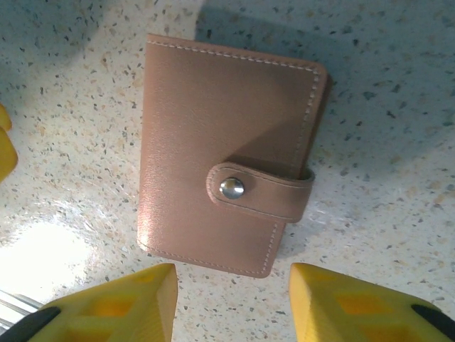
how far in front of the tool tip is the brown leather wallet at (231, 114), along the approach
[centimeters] 4.0 cm.
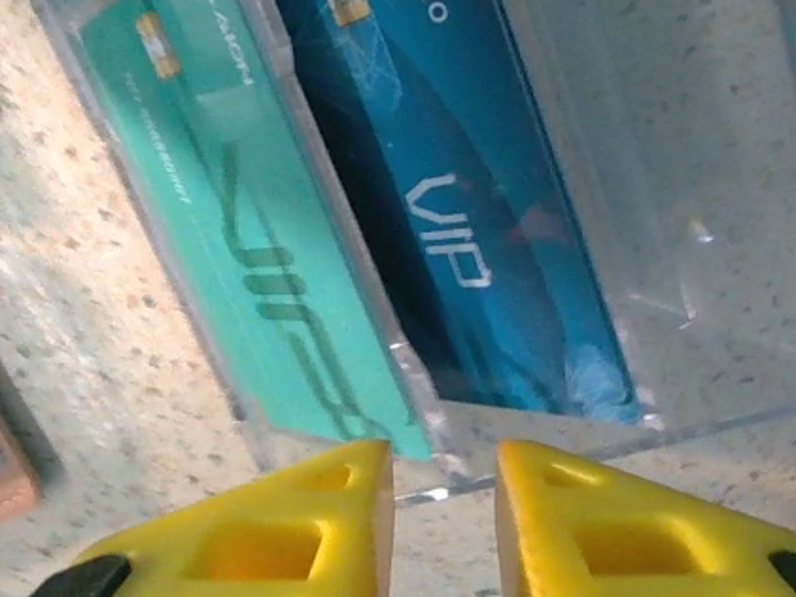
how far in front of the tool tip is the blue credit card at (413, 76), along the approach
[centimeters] 4.4 cm.
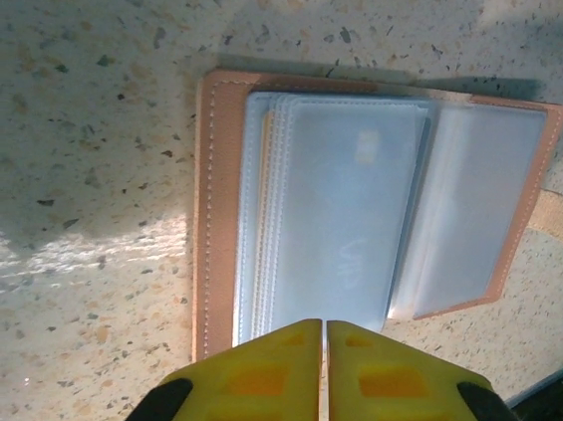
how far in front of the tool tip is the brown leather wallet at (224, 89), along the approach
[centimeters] 3.5 cm.
